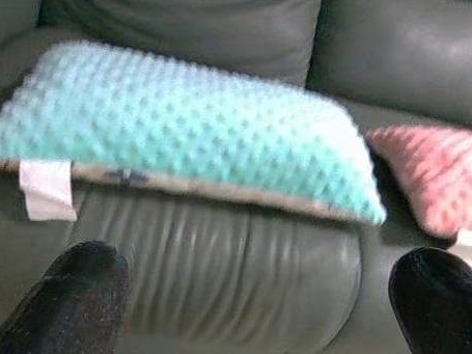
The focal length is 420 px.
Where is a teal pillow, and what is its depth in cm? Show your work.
Pixel: (177, 130)
Endpoints: (9, 99), (369, 154)
Apparent size = sqrt((369 - 9)^2 + (154 - 99)^2) = 364 px
Physical size: about 39.9 cm
Distance from the camera = focal length * physical size / apparent size = 420 * 39.9 / 364 = 46.0 cm
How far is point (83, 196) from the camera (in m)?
0.432
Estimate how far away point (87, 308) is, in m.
0.075
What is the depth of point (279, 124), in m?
0.462
